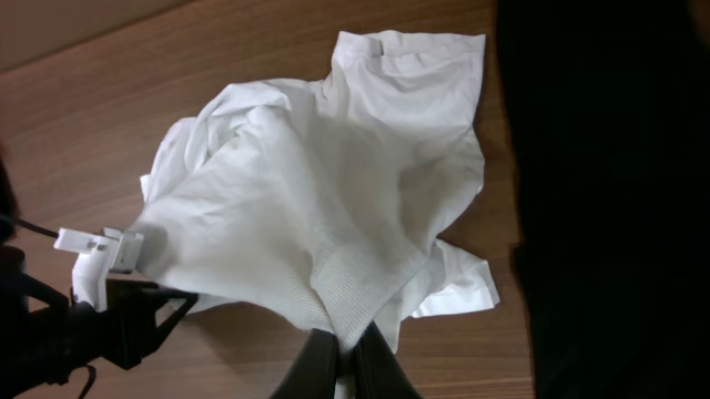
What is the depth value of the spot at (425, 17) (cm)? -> 39.8 cm
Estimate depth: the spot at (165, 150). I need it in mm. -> 445 mm
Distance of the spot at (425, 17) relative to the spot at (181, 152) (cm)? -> 32.9 cm
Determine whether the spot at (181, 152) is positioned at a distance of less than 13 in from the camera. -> no
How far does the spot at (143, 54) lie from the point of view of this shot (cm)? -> 48.1 cm
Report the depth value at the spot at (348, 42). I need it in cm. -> 40.3 cm
